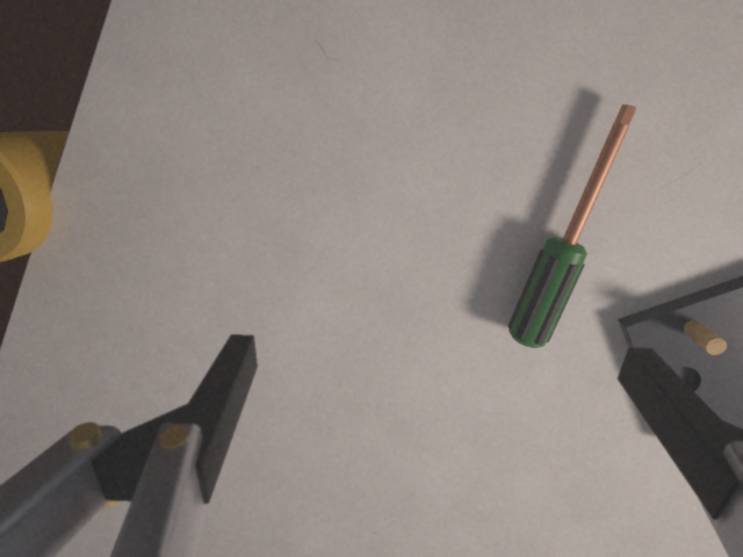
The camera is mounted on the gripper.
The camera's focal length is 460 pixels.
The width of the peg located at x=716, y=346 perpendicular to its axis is 10 mm.
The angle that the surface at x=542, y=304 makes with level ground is 7°.
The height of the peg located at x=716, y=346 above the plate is 26 mm.
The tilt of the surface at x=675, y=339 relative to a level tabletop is 0°.
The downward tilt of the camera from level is 70°.
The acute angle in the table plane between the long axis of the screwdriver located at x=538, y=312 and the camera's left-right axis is 74°.
